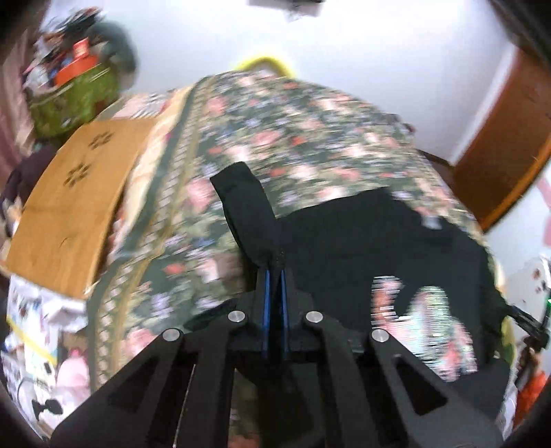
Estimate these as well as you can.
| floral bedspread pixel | (x=275, y=120) |
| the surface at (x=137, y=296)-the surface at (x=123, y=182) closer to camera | surface at (x=137, y=296) |
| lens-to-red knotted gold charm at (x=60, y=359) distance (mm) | Not in this picture. |
